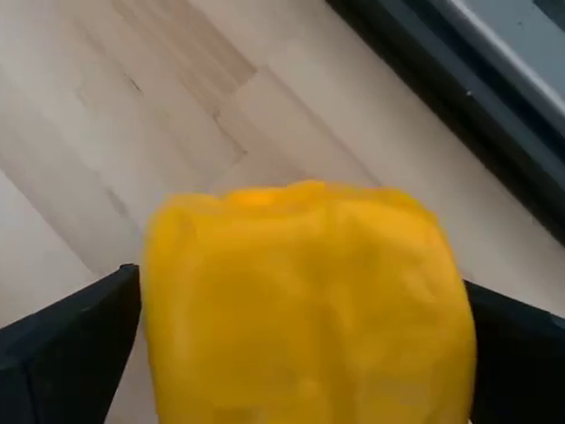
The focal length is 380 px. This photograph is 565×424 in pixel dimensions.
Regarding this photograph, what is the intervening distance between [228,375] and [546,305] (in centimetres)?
13.1

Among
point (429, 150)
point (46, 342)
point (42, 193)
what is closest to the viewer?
point (46, 342)

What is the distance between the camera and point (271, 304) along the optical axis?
75mm

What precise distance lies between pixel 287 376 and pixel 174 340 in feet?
0.075

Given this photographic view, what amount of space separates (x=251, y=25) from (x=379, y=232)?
4.24 inches

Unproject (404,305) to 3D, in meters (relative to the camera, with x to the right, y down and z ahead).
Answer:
(0.024, 0.019, 0.078)

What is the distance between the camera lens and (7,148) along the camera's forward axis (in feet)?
0.425

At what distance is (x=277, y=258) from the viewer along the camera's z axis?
76 mm

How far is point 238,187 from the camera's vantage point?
138mm

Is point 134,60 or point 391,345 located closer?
point 391,345

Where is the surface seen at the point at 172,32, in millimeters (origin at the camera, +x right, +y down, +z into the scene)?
(-42, -69, 144)

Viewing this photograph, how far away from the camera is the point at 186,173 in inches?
5.40

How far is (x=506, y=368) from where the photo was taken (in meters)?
0.078

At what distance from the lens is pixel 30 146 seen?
0.429ft

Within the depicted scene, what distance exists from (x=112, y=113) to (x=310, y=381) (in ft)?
0.379

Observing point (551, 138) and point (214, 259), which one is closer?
point (214, 259)

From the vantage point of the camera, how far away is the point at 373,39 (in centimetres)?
15.1
